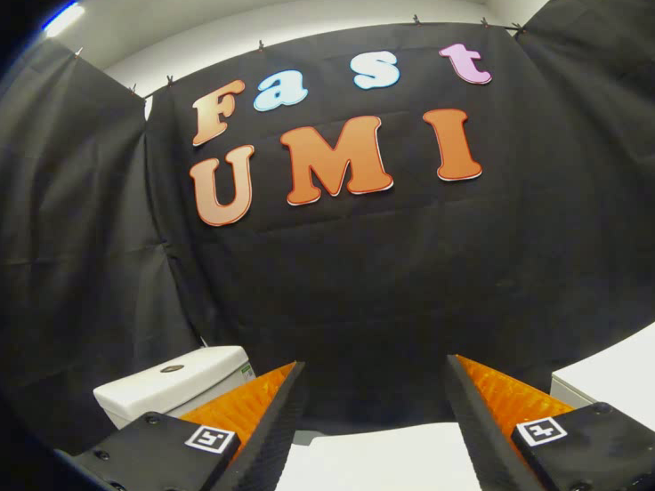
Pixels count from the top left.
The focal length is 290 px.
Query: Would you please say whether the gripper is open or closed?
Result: It is open.
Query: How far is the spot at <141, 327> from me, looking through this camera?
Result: 1070 mm
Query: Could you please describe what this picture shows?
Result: A wide-angle view from between two black and orange gripper fingers shows a black curtain with colourful letters spelling "Fast UMI" and several white objects below it.
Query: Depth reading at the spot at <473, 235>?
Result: 934 mm
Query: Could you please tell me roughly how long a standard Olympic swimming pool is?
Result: An Olympic swimming pool is 50 metres long.
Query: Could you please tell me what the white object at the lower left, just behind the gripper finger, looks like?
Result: A toilet cistern
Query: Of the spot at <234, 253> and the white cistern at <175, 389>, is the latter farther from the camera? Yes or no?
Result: no
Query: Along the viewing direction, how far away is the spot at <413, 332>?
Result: 1007 mm
